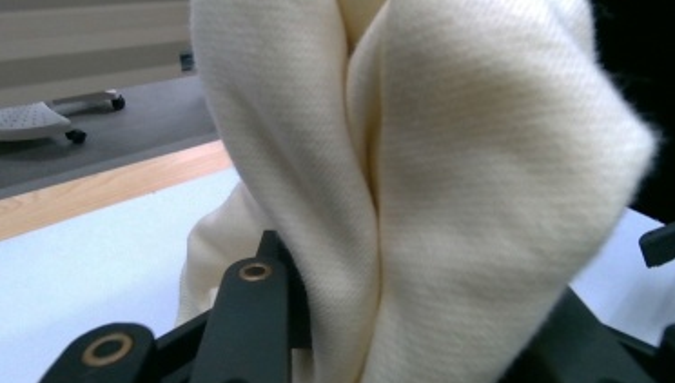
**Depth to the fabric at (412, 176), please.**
6.1 centimeters

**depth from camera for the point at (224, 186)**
40.0 centimeters

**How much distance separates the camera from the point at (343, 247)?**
7.2 centimeters

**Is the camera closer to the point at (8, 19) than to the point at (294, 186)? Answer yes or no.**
no

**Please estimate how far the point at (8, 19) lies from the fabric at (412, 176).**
136.0 centimeters

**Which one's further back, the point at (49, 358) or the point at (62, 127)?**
the point at (62, 127)

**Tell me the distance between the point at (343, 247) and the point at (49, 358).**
26.2 centimeters

